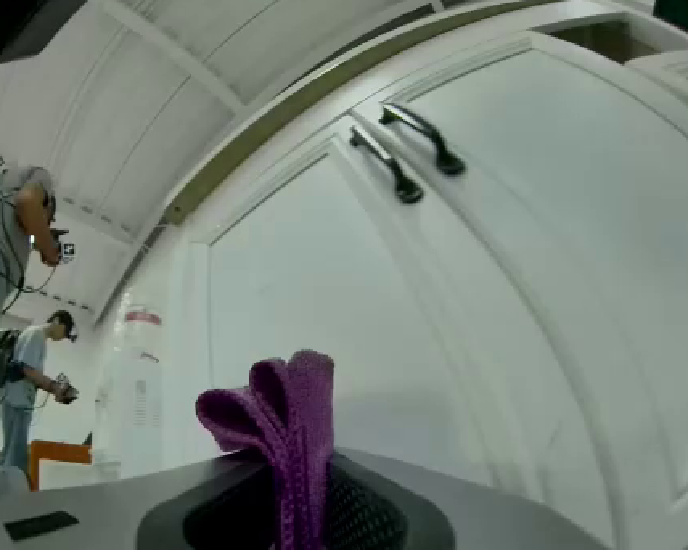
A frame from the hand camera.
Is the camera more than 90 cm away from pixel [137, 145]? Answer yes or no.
yes
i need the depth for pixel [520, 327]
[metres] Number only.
0.110
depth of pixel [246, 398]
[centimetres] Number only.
7.8
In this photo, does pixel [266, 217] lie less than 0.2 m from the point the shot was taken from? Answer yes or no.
no
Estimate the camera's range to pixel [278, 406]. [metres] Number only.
0.083
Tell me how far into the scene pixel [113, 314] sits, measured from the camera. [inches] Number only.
94.9
